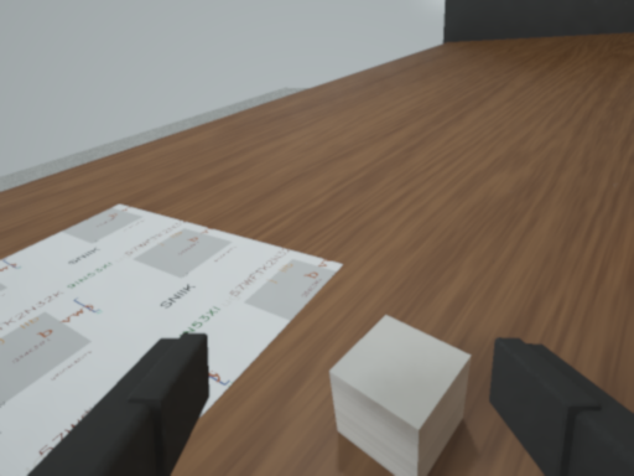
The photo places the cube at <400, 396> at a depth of 14.2 centimetres.
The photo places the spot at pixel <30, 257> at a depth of 35.7 centimetres.
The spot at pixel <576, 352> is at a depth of 19.8 centimetres.
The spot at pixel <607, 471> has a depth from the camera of 7.0 centimetres.
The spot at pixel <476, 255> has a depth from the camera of 28.0 centimetres.
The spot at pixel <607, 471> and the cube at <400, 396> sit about 7.7 centimetres from each other.
